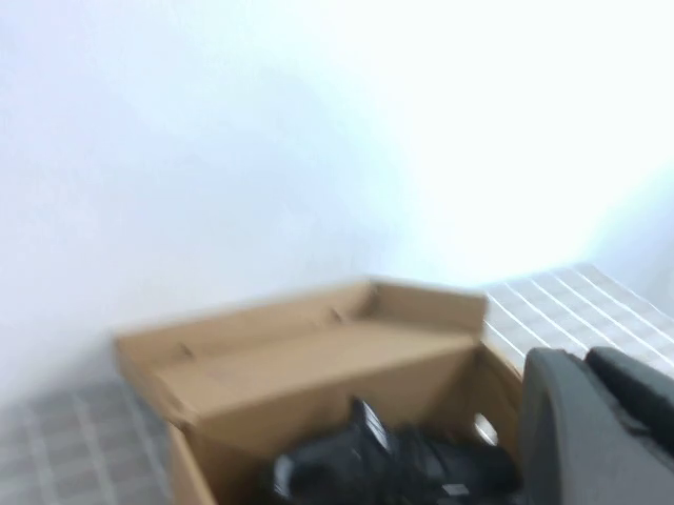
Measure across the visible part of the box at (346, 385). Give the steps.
Physical size ≈ 32.4 cm
Edge pixels: (164, 416), (501, 359)
Size in the image = √((501 - 164)² + (416 - 359)²) = 342 px
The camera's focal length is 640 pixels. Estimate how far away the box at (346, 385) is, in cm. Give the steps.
Depth = focal length × physical size / size in the image = 640 × 32.4 / 342 = 60.6 cm
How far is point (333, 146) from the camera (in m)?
0.686
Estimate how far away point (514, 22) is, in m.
0.722
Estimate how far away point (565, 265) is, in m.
1.009
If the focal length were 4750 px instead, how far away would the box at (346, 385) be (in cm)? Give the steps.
Depth = focal length × physical size / size in the image = 4750 × 32.4 / 342 = 450.0 cm
